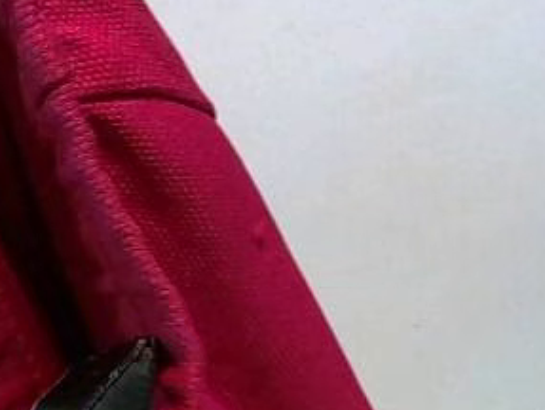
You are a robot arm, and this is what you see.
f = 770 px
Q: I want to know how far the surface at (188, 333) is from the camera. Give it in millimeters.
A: The camera is 111 mm from the surface at (188, 333).
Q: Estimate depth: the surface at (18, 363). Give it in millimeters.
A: About 117 mm.
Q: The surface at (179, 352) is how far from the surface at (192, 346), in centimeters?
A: Somewhere around 0.2 cm.
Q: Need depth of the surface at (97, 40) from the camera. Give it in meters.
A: It's roughly 0.118 m from the lens.
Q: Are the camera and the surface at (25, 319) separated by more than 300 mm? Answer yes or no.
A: No
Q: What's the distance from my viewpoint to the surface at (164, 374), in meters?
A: Roughly 0.111 m from the viewpoint.
